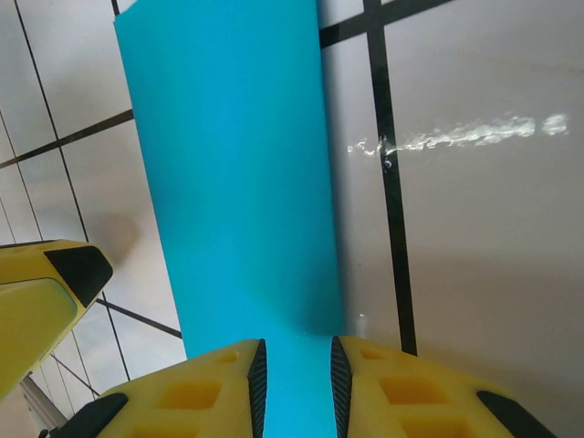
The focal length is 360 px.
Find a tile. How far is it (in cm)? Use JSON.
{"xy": [104, 161], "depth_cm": 17.2}
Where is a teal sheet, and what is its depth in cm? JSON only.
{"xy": [224, 73], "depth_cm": 10.2}
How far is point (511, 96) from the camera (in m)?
0.061
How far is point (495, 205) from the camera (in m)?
0.068
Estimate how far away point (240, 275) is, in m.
0.124
